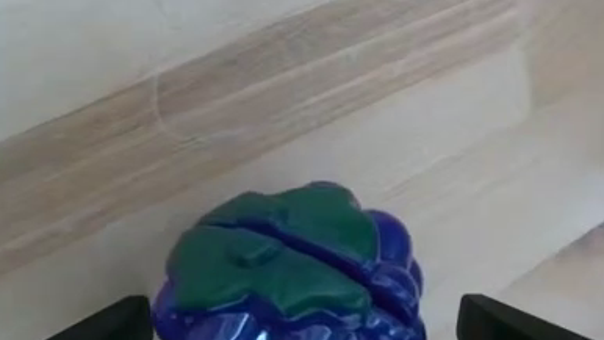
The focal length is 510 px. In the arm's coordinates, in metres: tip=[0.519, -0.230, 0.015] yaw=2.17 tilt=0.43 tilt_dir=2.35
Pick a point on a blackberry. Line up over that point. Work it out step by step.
Blackberry: pixel (288, 339)
Where the gripper would land: (307, 322)
Offset right in the image ≈ -0.016 m
Offset up in the image ≈ 0.010 m, ignoring height (the point only appears below the landing spot because of the viewpoint)
Image right, in the arm's axes = (cos(yaw), sin(yaw)) = (cos(2.17), sin(2.17)) = (-0.564, 0.826)
Image up, in the arm's axes = (-sin(yaw), cos(yaw)) = (-0.826, -0.564)
Move = offset right × image right + offset up × image up = -0.016 × (-0.564, 0.826) + 0.010 × (-0.826, -0.564) = (0.001, -0.019) m
Goal = tip + move = (0.519, -0.230) + (0.001, -0.019) = (0.520, -0.249) m
Length of the move = √(0.001² + (-0.019)²) = 0.019 m
Lined up before moving (within 0.02 m)? 0.019 < 0.02, so yes
